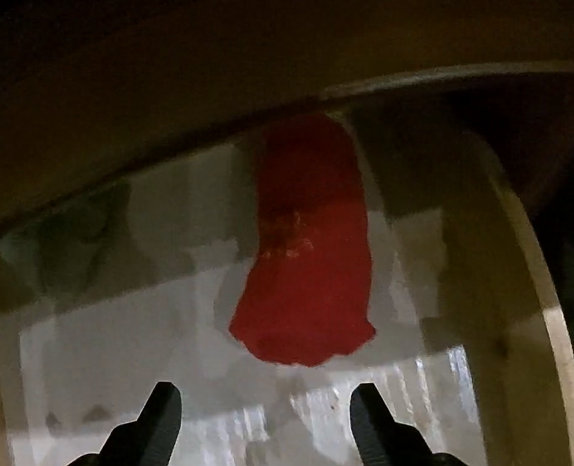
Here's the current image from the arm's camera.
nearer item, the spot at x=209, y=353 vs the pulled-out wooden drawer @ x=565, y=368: The pulled-out wooden drawer @ x=565, y=368.
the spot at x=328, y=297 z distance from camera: 157 millimeters.
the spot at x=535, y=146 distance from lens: 142 millimeters.
